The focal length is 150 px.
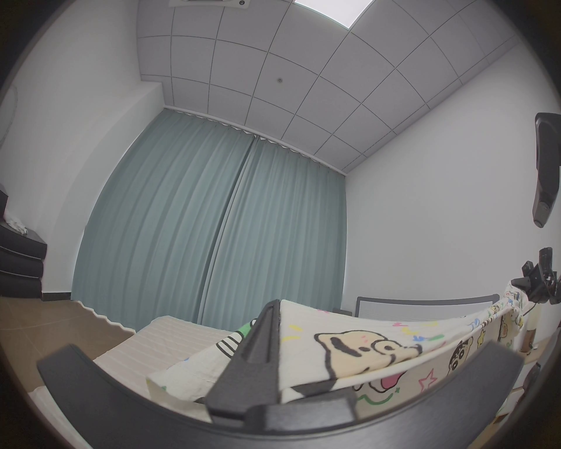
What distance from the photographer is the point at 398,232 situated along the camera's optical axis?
4.529 feet

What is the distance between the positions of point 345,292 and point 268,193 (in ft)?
5.50

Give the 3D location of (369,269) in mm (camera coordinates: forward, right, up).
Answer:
(1618, 1078, -542)

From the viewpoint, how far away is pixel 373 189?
1.89 metres

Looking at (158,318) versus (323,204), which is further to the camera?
(323,204)

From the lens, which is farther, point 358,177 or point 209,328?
point 358,177

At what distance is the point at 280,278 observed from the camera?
1672 mm

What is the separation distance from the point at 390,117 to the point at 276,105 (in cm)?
148.4

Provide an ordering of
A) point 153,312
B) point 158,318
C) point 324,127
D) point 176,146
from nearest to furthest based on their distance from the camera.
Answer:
1. point 158,318
2. point 153,312
3. point 176,146
4. point 324,127

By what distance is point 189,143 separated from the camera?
66.40 inches

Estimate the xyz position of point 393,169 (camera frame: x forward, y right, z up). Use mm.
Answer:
(1603, 1464, 702)

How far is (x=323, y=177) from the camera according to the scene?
2396mm

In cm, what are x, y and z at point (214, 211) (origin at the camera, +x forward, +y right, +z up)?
(159.3, -72.2, 14.0)

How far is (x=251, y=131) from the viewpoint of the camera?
6.825ft

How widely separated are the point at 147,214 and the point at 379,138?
10.161 feet

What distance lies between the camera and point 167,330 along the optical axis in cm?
74.7

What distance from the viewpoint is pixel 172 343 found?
623mm

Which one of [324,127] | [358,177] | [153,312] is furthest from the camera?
[358,177]

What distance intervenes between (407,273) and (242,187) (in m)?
2.02

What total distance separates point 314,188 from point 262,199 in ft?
2.82

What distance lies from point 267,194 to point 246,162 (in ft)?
1.76

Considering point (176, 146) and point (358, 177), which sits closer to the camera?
point (176, 146)

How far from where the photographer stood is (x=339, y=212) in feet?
7.55
